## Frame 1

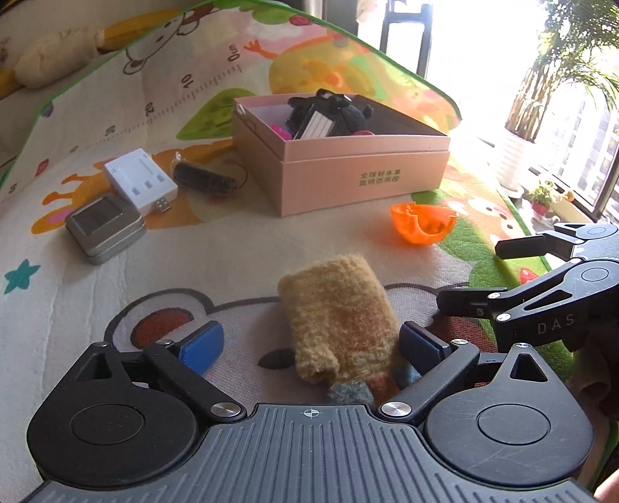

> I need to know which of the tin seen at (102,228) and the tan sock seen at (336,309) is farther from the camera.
It would be the tin.
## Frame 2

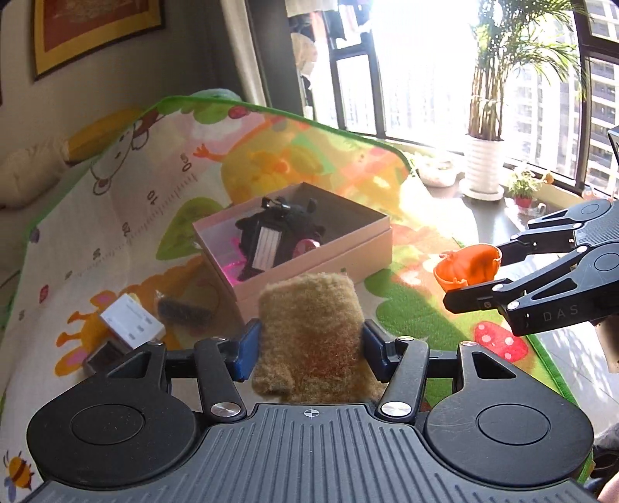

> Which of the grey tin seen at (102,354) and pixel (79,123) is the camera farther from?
Pixel (79,123), it's more distant.
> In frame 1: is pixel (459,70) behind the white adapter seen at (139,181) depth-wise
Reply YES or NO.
YES.
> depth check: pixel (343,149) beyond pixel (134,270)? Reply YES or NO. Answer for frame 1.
YES.
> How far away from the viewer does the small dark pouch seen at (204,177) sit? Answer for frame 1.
I'd say 26.5 centimetres.
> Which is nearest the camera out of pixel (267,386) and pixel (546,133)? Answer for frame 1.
That's pixel (267,386).
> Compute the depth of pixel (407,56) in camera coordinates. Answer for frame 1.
228.5 centimetres or so.
